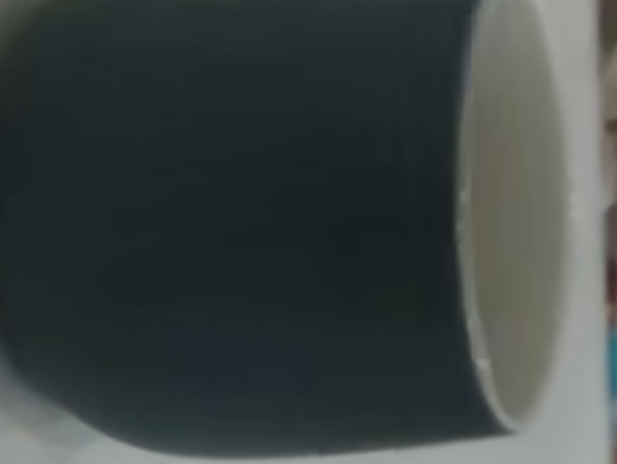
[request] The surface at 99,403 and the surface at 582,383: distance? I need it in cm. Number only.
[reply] 51
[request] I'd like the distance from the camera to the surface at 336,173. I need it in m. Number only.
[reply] 0.22
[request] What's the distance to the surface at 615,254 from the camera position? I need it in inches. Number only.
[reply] 49
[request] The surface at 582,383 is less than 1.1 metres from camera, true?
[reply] yep
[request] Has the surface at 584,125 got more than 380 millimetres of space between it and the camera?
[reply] yep
